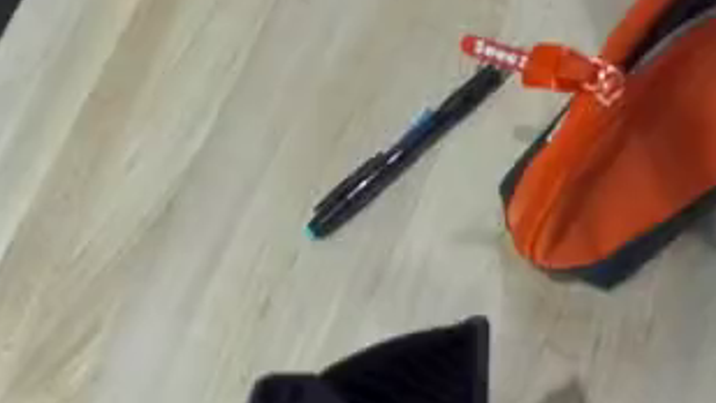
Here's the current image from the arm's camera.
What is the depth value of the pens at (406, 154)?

approximately 44 centimetres

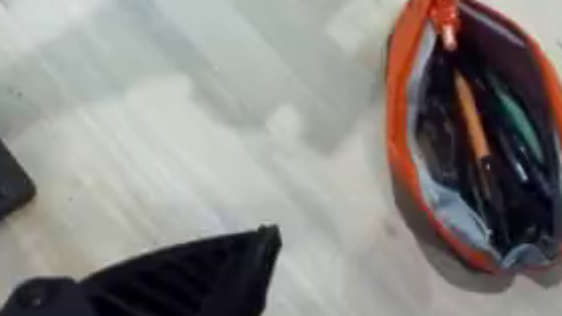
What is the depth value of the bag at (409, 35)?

approximately 51 centimetres

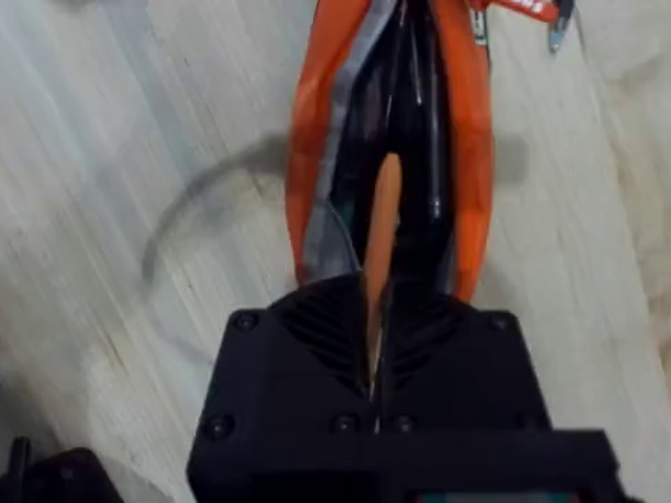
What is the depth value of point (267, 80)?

approximately 29 centimetres

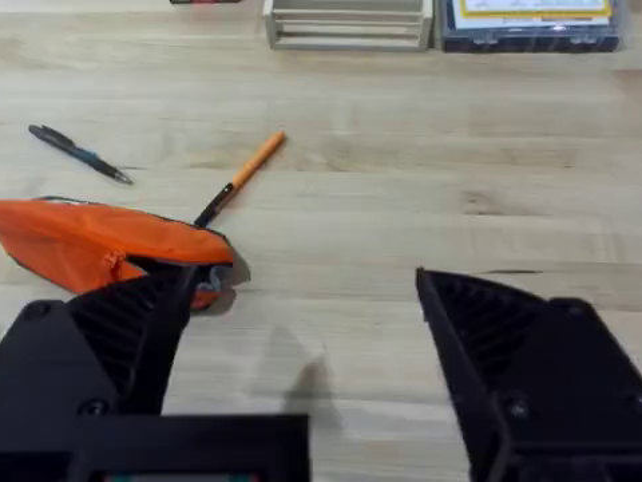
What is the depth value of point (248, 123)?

approximately 54 centimetres

